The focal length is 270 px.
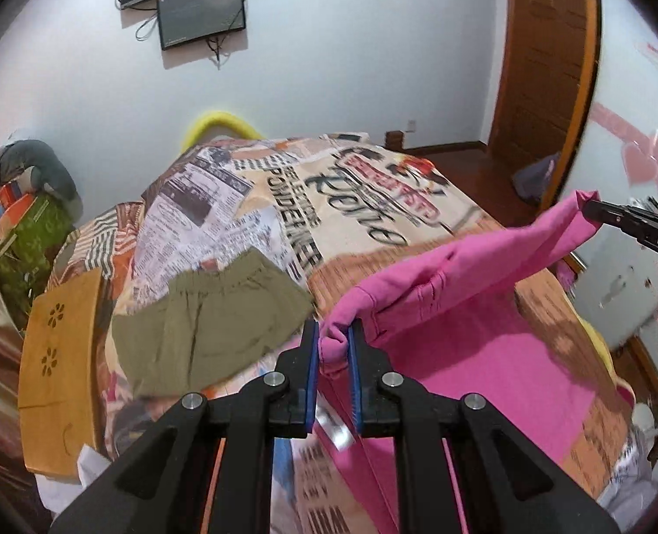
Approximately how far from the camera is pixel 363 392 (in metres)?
0.075

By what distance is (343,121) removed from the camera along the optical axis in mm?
1421

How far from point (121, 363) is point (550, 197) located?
1.700 meters

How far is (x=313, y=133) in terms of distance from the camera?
140.4 cm

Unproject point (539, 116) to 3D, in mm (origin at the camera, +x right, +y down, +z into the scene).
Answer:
(1581, -1126, 1300)

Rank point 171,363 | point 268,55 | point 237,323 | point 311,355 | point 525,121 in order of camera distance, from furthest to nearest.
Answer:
point 525,121 → point 268,55 → point 237,323 → point 171,363 → point 311,355

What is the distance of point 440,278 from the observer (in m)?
0.139

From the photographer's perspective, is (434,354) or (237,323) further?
(237,323)

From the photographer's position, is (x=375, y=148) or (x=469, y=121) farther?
(x=469, y=121)

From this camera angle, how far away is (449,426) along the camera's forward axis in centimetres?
6.3

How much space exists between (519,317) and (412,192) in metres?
0.325

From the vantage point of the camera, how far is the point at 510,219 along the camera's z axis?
1.326m

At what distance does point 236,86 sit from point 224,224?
0.977 m

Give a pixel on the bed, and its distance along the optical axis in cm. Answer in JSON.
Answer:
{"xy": [363, 206], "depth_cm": 49.8}

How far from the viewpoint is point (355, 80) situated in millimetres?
1251

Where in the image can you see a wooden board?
(59, 372)

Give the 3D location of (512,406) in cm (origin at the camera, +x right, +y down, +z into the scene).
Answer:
(18.6, 14.4, 19.8)

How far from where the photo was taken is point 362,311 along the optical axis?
12.4cm

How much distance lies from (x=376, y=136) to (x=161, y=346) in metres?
1.694

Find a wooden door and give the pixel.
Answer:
(547,75)
